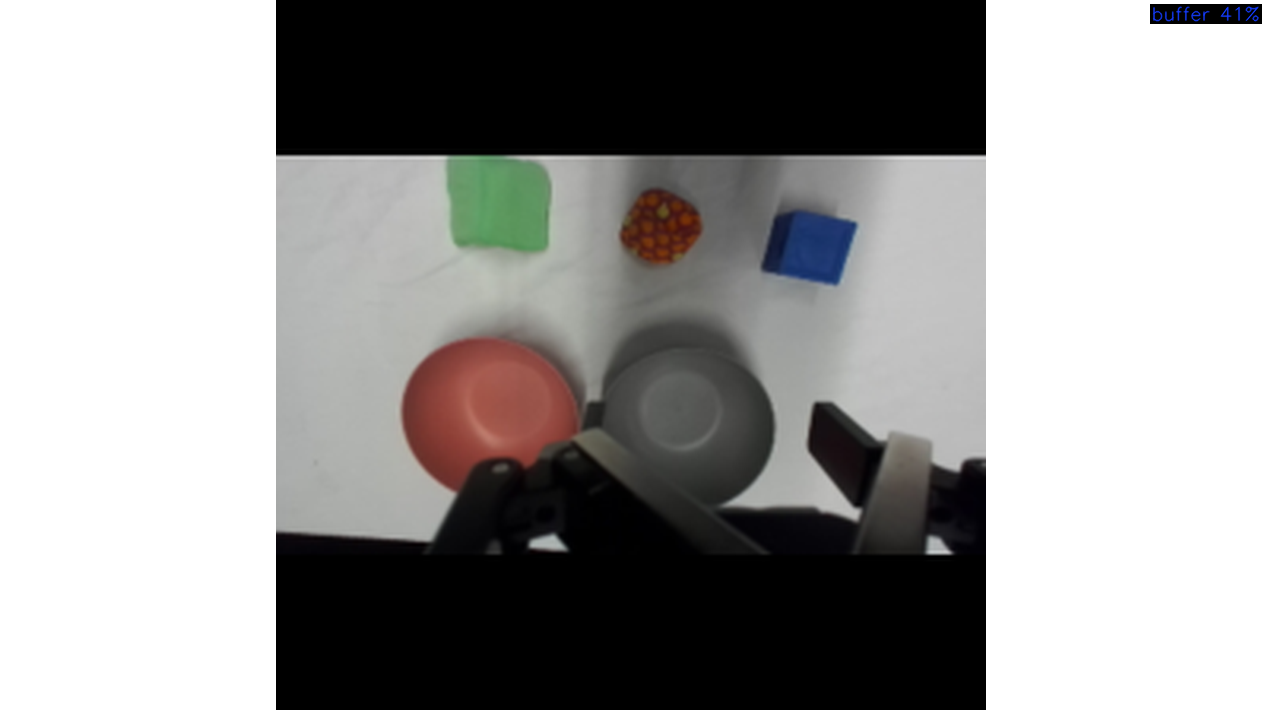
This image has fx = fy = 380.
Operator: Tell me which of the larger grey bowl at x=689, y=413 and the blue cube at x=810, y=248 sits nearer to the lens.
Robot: the blue cube
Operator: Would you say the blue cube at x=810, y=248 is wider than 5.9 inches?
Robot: no
